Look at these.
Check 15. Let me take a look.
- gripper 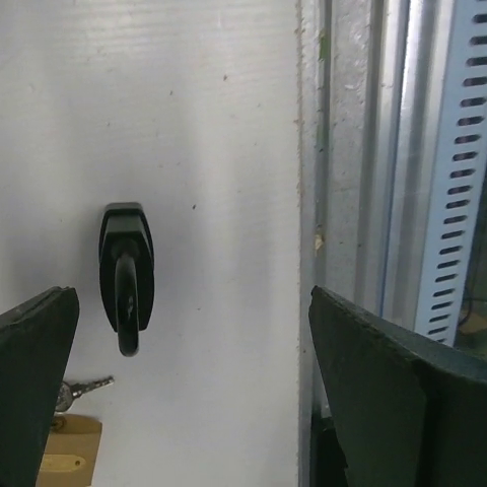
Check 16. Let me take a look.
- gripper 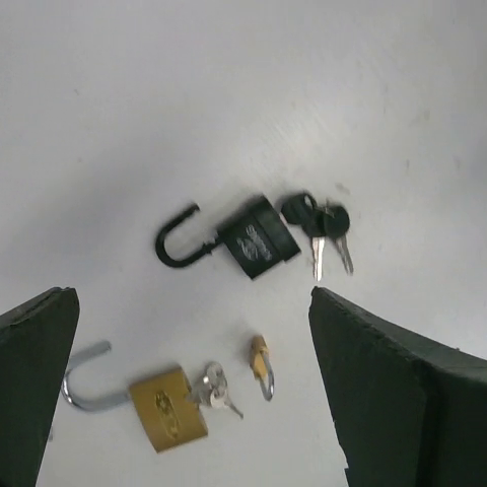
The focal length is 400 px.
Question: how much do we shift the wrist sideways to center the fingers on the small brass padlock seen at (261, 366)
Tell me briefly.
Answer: Best guess: 5.8 cm to the right.

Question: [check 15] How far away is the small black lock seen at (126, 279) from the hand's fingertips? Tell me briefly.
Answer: Approximately 2.7 cm.

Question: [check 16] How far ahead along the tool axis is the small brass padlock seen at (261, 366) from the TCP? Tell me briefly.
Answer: About 5.6 cm along the axis.

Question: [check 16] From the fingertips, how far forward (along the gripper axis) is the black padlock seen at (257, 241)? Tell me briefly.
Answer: Roughly 12.3 cm.

